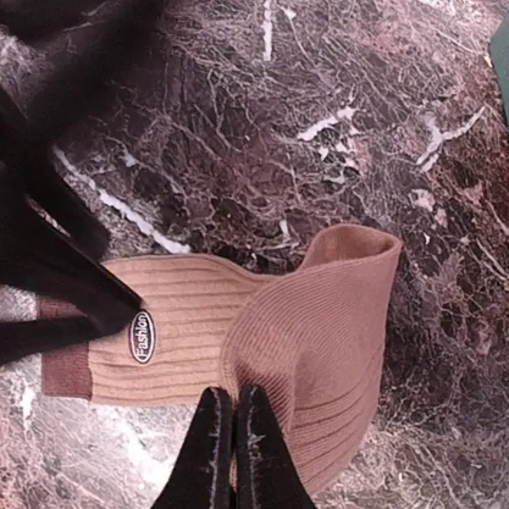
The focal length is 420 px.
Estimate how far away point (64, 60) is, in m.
0.248
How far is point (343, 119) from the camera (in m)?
0.233
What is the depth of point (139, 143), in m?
0.234
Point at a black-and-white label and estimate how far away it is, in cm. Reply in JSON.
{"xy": [145, 342], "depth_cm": 20.7}
